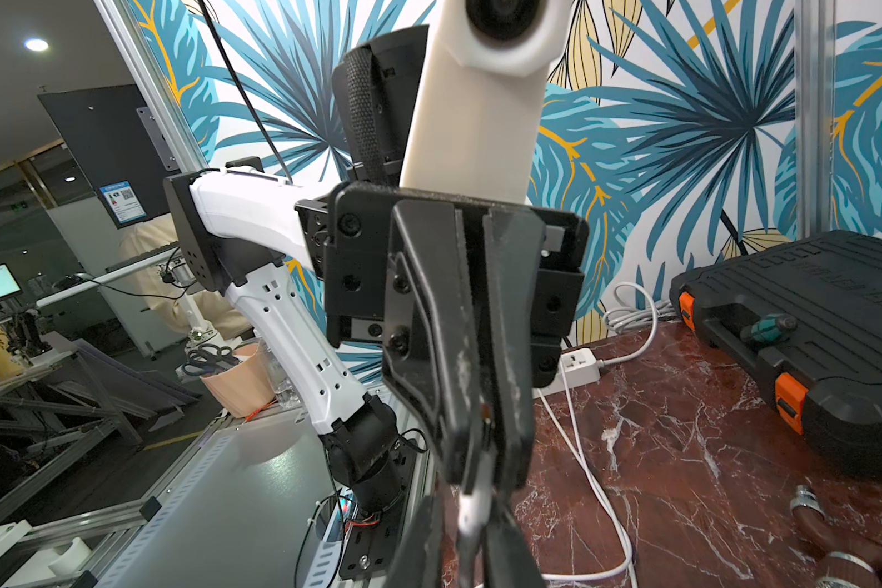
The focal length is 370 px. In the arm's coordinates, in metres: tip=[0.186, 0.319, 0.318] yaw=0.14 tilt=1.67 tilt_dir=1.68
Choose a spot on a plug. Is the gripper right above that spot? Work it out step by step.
Plug: at (476, 512)
Spot straight below the gripper: (462, 514)
Error right in the picture ≈ 0.008 m
Error up in the picture ≈ -0.016 m
Picture right, in the arm's axes = (cos(yaw), sin(yaw)) = (cos(0.14), sin(0.14)) = (0.990, 0.140)
Picture up, in the arm's axes = (-sin(yaw), cos(yaw)) = (-0.140, 0.990)
Move = error right × picture right + error up × picture up = 0.008 × (0.990, 0.140) + (-0.016) × (-0.140, 0.990) = (0.010, -0.015) m
Target = tip + move = (0.186, 0.319) + (0.010, -0.015) = (0.196, 0.304) m
Length of the move = √(0.010² + (-0.015)²) = 0.018 m
Lined up (within 0.02 m)? 0.018 < 0.02, so yes
